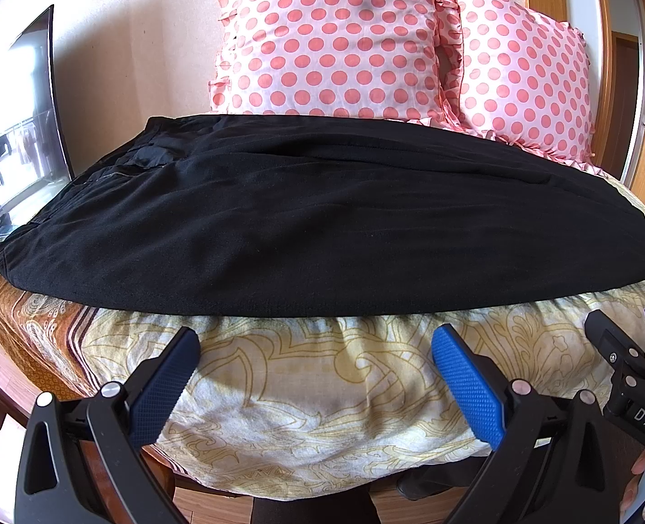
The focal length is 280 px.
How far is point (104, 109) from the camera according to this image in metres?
0.52

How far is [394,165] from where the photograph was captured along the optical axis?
0.26m

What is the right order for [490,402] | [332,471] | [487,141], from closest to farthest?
[490,402] → [332,471] → [487,141]

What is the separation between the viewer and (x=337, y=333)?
0.12 m

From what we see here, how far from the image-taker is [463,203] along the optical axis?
206mm

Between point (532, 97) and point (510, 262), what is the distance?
0.48 m

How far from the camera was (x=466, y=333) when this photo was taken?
0.11 meters

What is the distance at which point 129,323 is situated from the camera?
0.11 m

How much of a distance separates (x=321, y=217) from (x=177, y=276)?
0.10m

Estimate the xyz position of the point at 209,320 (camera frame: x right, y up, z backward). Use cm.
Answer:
(-5.2, -2.7, -12.0)

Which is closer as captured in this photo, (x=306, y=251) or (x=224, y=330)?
(x=224, y=330)

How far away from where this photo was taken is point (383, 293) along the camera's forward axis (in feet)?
0.42

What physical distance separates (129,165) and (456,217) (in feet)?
1.23

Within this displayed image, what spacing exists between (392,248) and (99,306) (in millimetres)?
167

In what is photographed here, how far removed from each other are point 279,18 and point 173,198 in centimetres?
43.0

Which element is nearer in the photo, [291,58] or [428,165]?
[428,165]

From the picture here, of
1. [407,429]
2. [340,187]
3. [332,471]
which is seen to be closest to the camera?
[407,429]

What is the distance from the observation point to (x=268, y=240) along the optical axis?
6.16 inches

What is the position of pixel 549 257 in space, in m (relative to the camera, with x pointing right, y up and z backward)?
(0.160, 0.001, -0.149)

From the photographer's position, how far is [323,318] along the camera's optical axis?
12.3 cm

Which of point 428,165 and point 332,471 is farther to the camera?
point 428,165

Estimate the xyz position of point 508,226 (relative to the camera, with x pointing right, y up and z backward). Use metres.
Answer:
(0.142, 0.026, -0.177)

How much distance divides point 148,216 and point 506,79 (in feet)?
1.99
